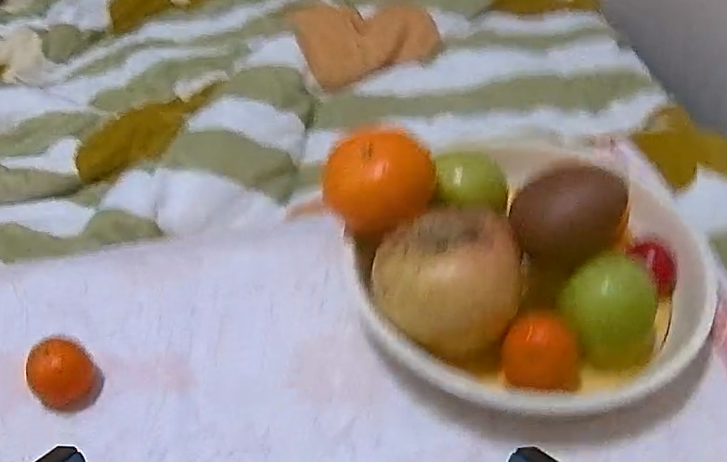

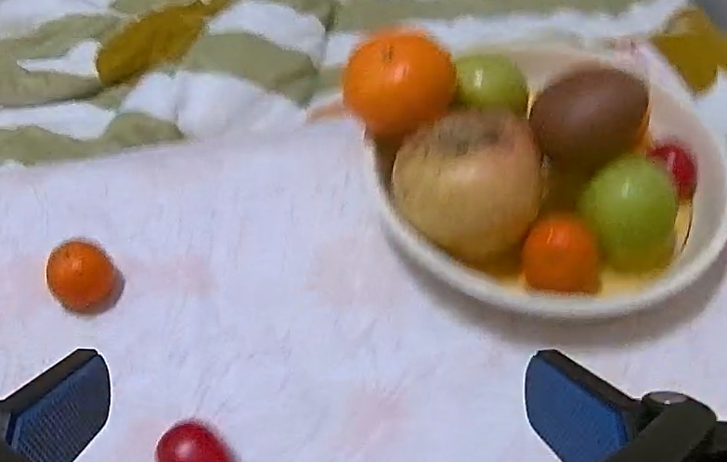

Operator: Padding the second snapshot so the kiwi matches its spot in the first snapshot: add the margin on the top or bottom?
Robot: Top
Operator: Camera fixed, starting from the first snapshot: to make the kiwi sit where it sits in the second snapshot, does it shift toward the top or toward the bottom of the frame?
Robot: Toward the top
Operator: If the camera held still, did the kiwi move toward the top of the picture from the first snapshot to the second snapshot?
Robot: Yes
